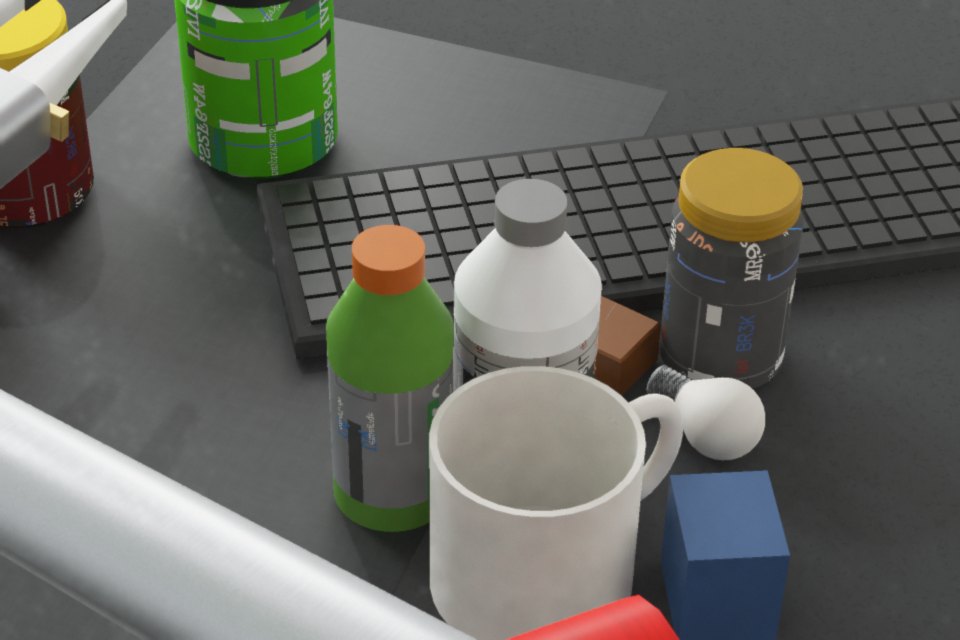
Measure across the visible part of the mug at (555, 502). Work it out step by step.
Actual size ≈ 8.5 cm
Endpoints: (430, 502), (639, 502)
Size in the image = 639 - 430 = 209 px
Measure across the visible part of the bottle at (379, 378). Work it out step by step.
Actual size ≈ 5.3 cm
Endpoints: (328, 378), (453, 378)
Size in the image = 453 - 328 = 125 px
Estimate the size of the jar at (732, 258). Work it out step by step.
Actual size ≈ 10.9 cm
Endpoints: (716, 377), (747, 149)
Size in the image = √((747 - 716)² + (377 - 149)²) = 230 px
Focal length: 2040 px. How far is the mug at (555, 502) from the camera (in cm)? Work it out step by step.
Depth = focal length · actual size / size in the image = 2040 · 8.5 / 209 = 83.0 cm
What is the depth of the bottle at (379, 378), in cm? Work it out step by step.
Depth = focal length · actual size / size in the image = 2040 · 5.3 / 125 = 86.5 cm
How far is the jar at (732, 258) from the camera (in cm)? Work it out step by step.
Depth = focal length · actual size / size in the image = 2040 · 10.9 / 230 = 96.7 cm
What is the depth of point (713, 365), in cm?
96.1
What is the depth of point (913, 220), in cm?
105.6
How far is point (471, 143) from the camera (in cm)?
113.1
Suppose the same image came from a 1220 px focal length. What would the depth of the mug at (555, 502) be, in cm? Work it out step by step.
Depth = focal length · actual size / size in the image = 1220 · 8.5 / 209 = 49.6 cm
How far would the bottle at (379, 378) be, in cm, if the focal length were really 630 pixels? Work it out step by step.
Depth = focal length · actual size / size in the image = 630 · 5.3 / 125 = 26.7 cm
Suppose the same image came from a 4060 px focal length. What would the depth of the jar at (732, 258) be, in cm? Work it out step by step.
Depth = focal length · actual size / size in the image = 4060 · 10.9 / 230 = 192.4 cm
